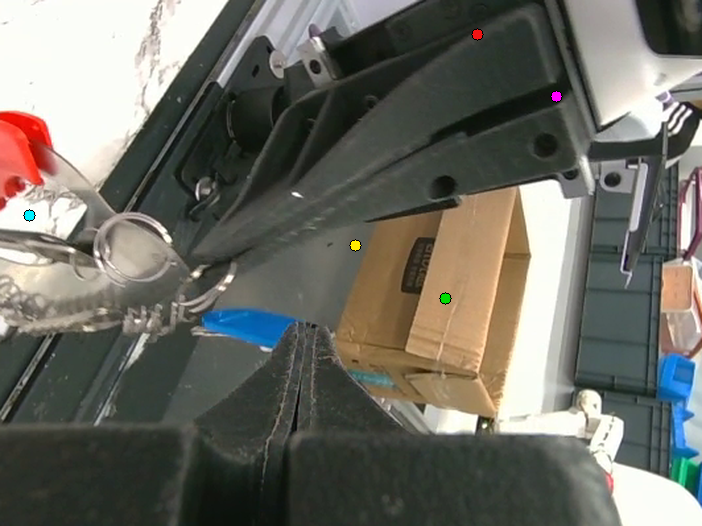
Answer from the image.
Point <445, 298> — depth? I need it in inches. 24.7 inches
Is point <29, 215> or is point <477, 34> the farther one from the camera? point <29, 215>
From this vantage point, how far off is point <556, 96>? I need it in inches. 5.9 inches
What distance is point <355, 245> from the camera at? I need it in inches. 29.1 inches
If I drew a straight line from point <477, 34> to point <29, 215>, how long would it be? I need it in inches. 12.8 inches
